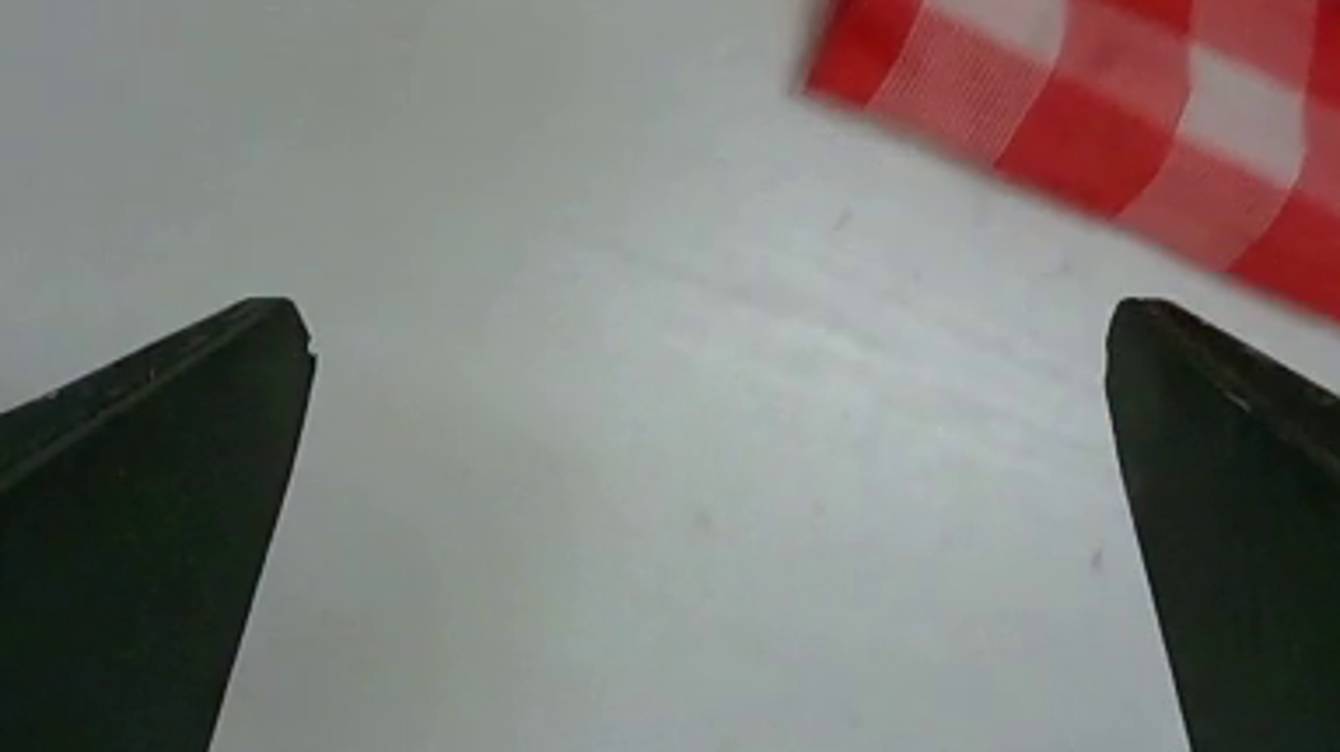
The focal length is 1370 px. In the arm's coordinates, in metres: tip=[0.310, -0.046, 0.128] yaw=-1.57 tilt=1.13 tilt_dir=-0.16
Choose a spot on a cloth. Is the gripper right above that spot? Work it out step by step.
Cloth: pixel (1208, 82)
Where the gripper would land: (542, 398)
Gap right in the image ≈ 0.141 m
Gap up in the image ≈ 0.070 m
Image right, in the arm's axes = (cos(yaw), sin(yaw)) = (cos(-1.57), sin(-1.57)) = (0.001, -1.000)
Image up, in the arm's axes = (-sin(yaw), cos(yaw)) = (1.000, 0.001)
Move = gap right × image right + gap up × image up = 0.141 × (0.001, -1.000) + 0.070 × (1.000, 0.001) = (0.070, -0.141) m
Goal = tip + move = (0.310, -0.046) + (0.070, -0.141) = (0.380, -0.187) m
Length of the move = √(0.070² + (-0.141)²) = 0.157 m
Lined up (within 0.02 m)? 0.157 ≥ 0.02, so no
